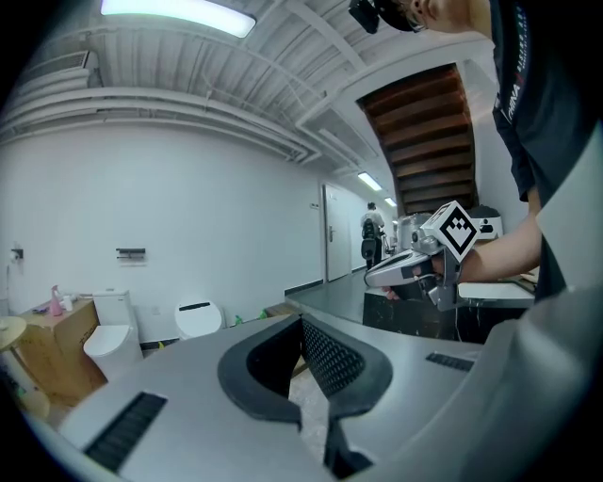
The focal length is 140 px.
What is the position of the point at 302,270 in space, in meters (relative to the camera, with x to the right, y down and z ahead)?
(0.037, 0.477, 2.338)

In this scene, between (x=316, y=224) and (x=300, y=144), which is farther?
(x=316, y=224)

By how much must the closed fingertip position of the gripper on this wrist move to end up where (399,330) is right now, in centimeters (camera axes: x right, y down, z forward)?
(33.8, 25.7, 28.0)

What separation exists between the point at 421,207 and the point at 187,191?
11.404ft

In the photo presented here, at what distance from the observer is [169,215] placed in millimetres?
1161

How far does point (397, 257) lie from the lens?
0.794ft

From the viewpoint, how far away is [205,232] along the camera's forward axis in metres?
1.421

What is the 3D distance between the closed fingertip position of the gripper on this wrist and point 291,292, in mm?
2186

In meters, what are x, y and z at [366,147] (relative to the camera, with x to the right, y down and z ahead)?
(1.188, -1.703, 2.147)

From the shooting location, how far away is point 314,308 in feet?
5.543

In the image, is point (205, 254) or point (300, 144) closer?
point (205, 254)

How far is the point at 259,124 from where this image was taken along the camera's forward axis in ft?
4.729

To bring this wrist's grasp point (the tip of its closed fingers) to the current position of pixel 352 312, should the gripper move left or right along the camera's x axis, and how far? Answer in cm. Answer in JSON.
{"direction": "right", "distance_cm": 60.0}

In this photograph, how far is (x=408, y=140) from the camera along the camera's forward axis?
4.588 ft

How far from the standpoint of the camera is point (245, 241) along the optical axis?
1.727m

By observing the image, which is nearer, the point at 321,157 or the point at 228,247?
the point at 228,247

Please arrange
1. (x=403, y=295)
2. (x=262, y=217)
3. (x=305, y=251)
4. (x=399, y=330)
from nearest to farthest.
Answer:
(x=403, y=295) < (x=399, y=330) < (x=262, y=217) < (x=305, y=251)

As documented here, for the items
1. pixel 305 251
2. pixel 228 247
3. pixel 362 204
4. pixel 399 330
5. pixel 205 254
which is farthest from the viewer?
pixel 362 204

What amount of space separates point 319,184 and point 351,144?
96.0cm

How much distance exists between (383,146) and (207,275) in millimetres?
2763

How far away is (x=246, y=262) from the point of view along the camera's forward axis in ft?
5.644

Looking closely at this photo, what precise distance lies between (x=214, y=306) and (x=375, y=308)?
4.689 ft

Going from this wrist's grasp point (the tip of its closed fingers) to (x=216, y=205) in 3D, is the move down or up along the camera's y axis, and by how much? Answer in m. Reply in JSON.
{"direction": "up", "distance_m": 0.480}

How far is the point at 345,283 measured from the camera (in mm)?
2580

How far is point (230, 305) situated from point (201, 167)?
1.695 m

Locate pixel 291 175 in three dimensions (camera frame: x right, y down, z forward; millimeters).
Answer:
(-153, -1126, 2275)

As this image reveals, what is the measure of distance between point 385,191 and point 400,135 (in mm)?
3064
